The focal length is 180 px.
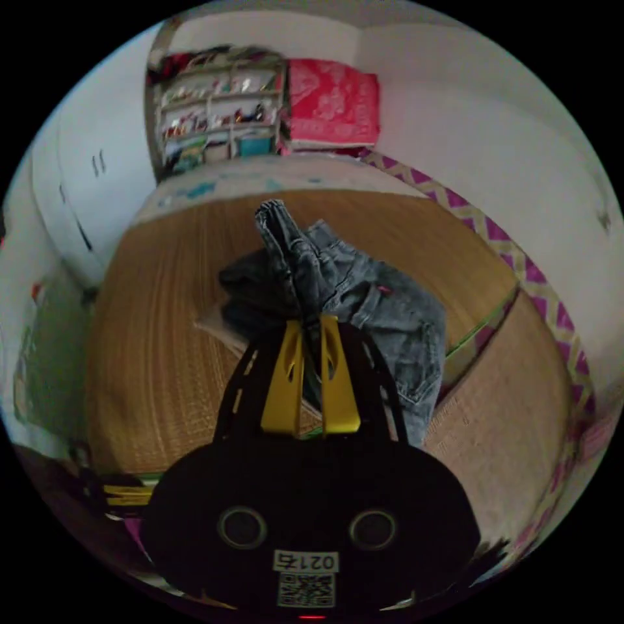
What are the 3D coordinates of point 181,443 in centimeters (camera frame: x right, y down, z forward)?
(-22.4, 21.2, 21.8)

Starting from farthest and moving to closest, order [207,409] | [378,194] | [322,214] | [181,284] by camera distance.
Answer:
[378,194] → [322,214] → [181,284] → [207,409]

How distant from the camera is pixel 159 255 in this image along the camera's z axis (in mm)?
442

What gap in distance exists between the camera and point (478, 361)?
14.89 inches

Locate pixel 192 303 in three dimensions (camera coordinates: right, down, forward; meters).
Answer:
(-0.278, -0.033, 0.367)

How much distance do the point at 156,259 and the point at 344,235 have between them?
621mm

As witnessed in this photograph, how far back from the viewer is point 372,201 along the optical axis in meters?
0.834

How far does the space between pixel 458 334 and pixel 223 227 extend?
800 mm

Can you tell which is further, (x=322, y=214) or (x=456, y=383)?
(x=322, y=214)

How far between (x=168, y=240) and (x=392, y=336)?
28.68 inches

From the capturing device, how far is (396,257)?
22.06 inches

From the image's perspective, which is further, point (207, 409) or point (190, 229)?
point (190, 229)

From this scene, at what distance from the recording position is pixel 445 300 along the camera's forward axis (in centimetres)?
48.2

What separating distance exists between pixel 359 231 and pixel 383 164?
1.616m

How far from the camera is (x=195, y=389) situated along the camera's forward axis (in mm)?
274

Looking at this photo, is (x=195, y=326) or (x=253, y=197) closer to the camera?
(x=195, y=326)

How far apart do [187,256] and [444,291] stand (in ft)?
2.612

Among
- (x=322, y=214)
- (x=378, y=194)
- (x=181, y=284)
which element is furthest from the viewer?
(x=378, y=194)

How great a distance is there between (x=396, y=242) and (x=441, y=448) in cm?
64.7

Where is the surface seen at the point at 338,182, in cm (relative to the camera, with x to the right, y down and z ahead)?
(14.9, -82.9, 95.2)

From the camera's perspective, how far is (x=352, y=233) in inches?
23.63

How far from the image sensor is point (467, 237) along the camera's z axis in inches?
33.31

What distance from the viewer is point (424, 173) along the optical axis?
3.824 ft
